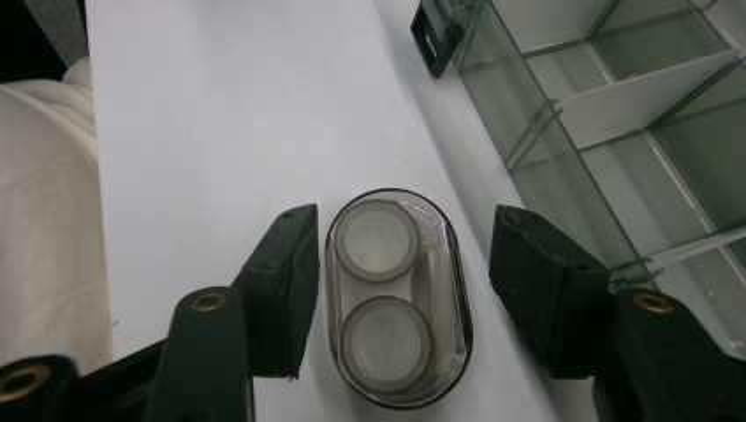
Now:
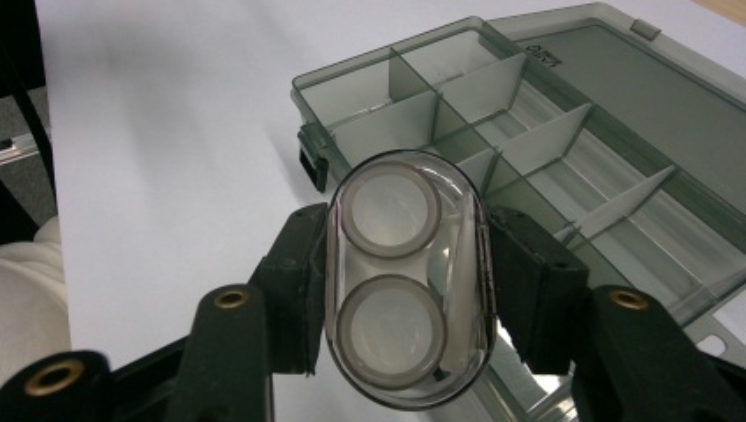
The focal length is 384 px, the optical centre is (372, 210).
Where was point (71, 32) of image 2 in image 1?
out of view
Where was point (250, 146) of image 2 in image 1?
out of view
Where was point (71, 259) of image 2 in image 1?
[104, 105]
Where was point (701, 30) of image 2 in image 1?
out of view
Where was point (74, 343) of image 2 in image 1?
[106, 213]
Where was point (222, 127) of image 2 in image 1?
out of view
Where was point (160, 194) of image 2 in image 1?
[221, 42]
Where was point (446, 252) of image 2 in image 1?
moved
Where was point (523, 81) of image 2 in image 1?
out of view
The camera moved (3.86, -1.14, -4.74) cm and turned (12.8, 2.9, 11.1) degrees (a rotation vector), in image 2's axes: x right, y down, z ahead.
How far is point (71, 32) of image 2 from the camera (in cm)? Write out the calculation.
In image 1: out of view, so can't triangulate
Estimated depth ≈ 31.4 cm
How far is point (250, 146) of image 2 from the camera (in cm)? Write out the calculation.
In image 1: out of view, so can't triangulate
Estimated depth ≈ 23.8 cm
